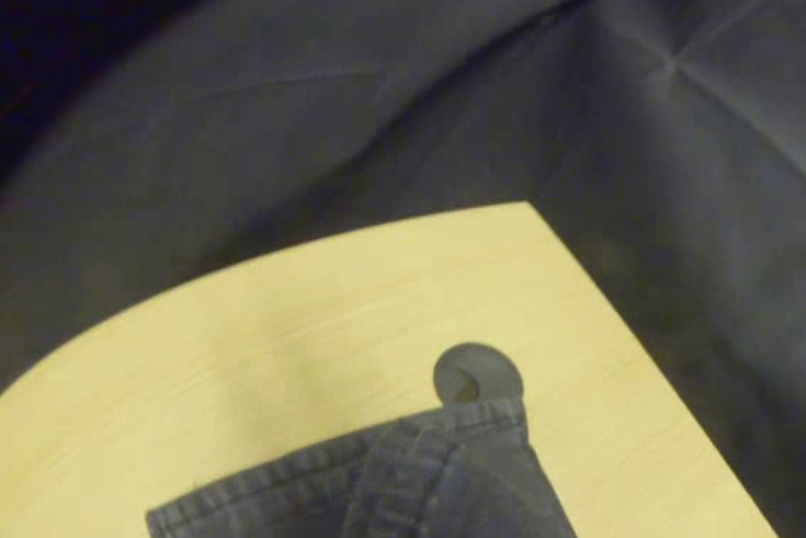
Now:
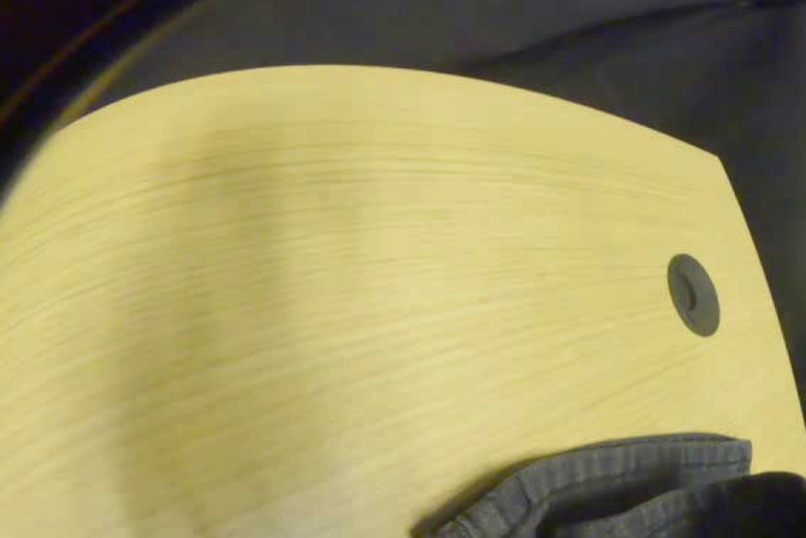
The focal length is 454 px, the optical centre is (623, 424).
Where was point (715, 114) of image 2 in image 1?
[557, 143]
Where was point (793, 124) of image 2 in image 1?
[626, 122]
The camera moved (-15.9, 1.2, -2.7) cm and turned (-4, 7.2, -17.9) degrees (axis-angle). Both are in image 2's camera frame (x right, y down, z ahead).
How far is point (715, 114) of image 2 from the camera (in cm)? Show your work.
Match in image 1: (557, 143)
Lens distortion: too large to triangulate
Estimated depth ≈ 57.2 cm
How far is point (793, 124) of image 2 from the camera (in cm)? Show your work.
Match in image 1: (626, 122)
Lens distortion: too large to triangulate
Estimated depth ≈ 50.7 cm
